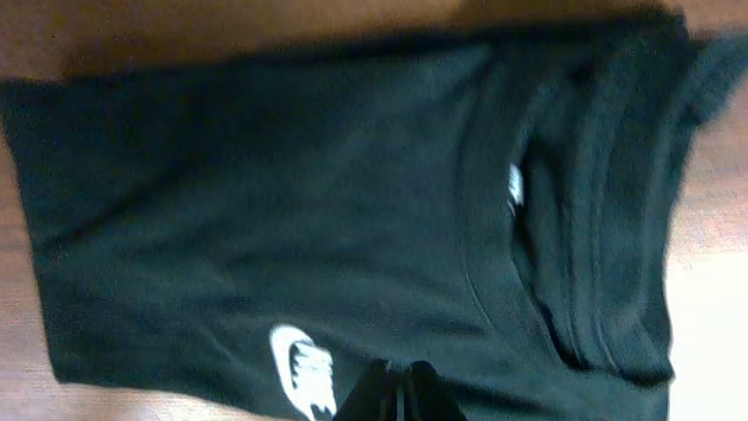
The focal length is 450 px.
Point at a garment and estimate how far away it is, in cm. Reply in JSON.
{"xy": [314, 211], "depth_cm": 19.1}
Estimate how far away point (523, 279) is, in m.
0.175
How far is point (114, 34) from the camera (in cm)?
19.8
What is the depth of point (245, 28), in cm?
18.8
